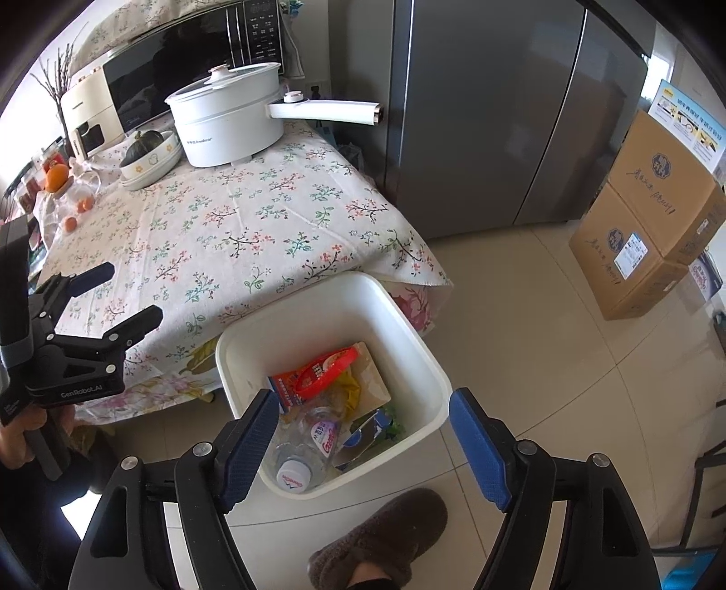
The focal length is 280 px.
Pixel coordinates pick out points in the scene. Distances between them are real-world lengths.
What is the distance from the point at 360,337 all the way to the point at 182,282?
28.9 centimetres

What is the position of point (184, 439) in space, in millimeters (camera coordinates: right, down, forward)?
(-394, 263, 478)

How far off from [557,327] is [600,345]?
0.598 feet

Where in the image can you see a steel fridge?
(499, 113)

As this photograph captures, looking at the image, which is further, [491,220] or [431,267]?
[491,220]

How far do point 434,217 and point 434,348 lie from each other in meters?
0.308

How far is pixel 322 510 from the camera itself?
1.420 ft

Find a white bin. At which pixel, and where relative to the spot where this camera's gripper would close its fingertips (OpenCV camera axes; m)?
(399, 317), offset (0.040, -0.038, 0.199)

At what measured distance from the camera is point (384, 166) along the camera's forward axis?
0.544 m

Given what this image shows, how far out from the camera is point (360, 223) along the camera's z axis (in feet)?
1.108

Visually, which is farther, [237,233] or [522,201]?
[522,201]

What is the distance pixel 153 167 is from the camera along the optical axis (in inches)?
15.50

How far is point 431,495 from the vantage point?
0.437 meters

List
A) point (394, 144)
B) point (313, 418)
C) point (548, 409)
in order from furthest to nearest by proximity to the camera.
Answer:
point (548, 409) → point (394, 144) → point (313, 418)

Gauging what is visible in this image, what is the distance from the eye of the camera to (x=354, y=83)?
519 millimetres

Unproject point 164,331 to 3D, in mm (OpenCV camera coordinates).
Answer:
(-229, 13, 259)

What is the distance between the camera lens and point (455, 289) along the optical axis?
0.671 metres

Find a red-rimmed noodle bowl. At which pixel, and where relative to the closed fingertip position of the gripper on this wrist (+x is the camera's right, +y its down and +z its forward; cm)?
(326,372), offset (-5.2, 3.5, 24.1)

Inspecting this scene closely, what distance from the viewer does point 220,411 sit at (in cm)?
51.5

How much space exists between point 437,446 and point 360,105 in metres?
0.627

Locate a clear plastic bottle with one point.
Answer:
(299, 454)
